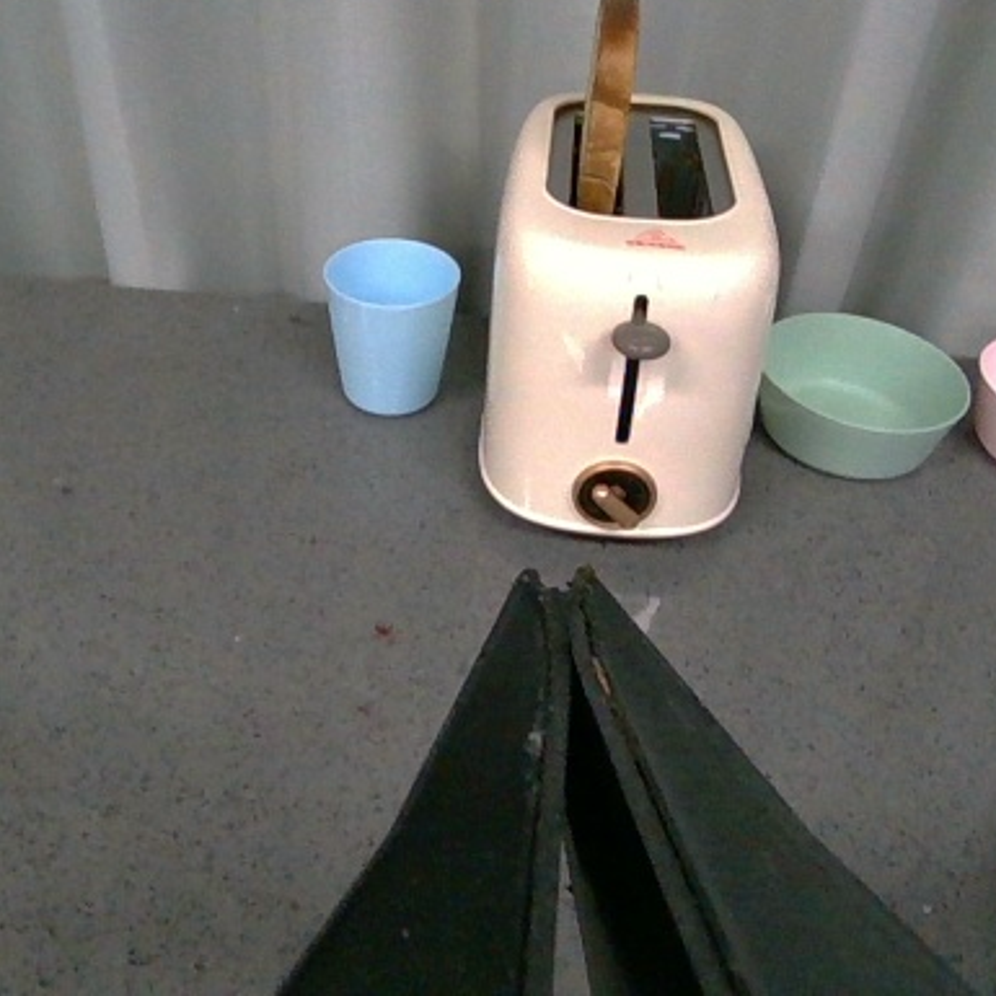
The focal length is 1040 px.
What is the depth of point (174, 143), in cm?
67.9
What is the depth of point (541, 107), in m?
0.594
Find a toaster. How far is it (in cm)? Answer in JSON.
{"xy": [632, 309], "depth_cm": 44.3}
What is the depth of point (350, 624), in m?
0.482
